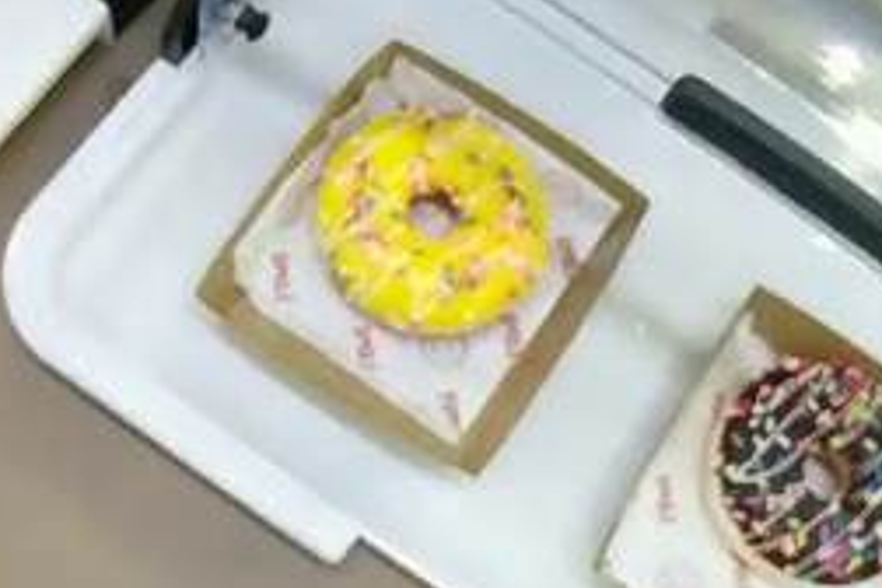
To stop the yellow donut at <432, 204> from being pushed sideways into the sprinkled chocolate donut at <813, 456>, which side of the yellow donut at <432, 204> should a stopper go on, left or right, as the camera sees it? Right.
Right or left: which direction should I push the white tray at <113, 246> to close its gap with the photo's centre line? Right.
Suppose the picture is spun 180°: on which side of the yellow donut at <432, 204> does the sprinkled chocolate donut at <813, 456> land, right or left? Left.
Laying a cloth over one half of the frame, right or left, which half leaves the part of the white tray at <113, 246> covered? Left.
